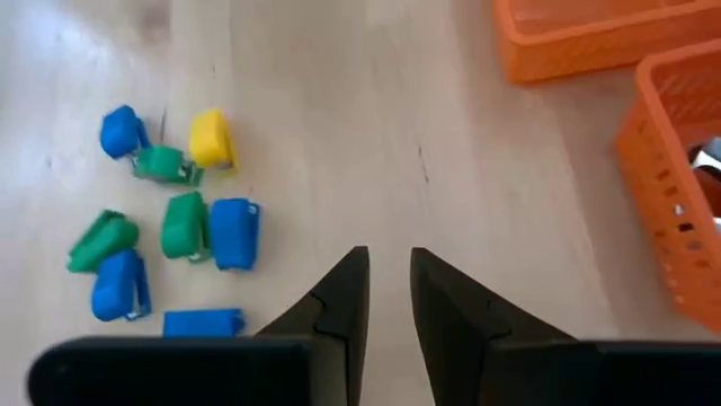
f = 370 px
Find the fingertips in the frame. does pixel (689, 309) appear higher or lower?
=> Pixel (689, 309) is lower in the frame.
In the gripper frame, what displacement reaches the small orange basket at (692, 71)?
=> It's 0.119 m to the right, 0.054 m up and 0.055 m forward.
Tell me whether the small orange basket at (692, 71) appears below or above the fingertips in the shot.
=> In the shot, the small orange basket at (692, 71) is above the fingertips.
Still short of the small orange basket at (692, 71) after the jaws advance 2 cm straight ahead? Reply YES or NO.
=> YES
